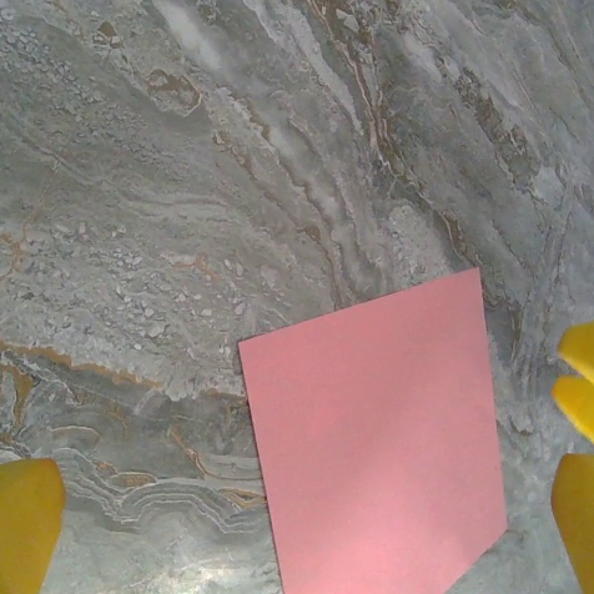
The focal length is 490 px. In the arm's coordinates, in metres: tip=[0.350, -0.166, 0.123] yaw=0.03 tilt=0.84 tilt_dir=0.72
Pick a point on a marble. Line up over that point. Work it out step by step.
Marble: at (140, 186)
Where the gripper would land: (110, 408)
Offset right in the picture ≈ 0.009 m
Offset up in the picture ≈ 0.082 m
Picture right, in the arm's axes = (cos(yaw), sin(yaw)) = (cos(0.03), sin(0.03)) = (1.000, 0.030)
Picture up, in the arm's axes = (-sin(yaw), cos(yaw)) = (-0.030, 1.000)
Move = offset right × picture right + offset up × picture up = 0.009 × (1.000, 0.030) + 0.082 × (-0.030, 1.000) = (0.007, 0.082) m
New position = tip + move = (0.350, -0.166) + (0.007, 0.082) = (0.357, -0.084) m
Length of the move = √(0.007² + 0.082²) = 0.082 m
Lined up already (within 0.02 m)? 0.082 ≥ 0.02, so no
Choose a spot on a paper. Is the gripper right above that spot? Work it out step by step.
Paper: at (371, 398)
Where the gripper would land: (110, 408)
Offset right in the picture ≈ 0.139 m
Offset up in the picture ≈ -0.010 m (measured parallel to the ground, though from here the point appears above the landing spot)
Picture right, in the arm's axes = (cos(yaw), sin(yaw)) = (cos(0.03), sin(0.03)) = (1.000, 0.030)
Picture up, in the arm's axes = (-sin(yaw), cos(yaw)) = (-0.030, 1.000)
Move = offset right × picture right + offset up × picture up = 0.139 × (1.000, 0.030) + (-0.010) × (-0.030, 1.000) = (0.139, -0.006) m
New position = tip + move = (0.350, -0.166) + (0.139, -0.006) = (0.489, -0.172) m
Length of the move = √(0.139² + (-0.006)²) = 0.139 m
Lined up (within 0.02 m)? 0.139 ≥ 0.02, so no
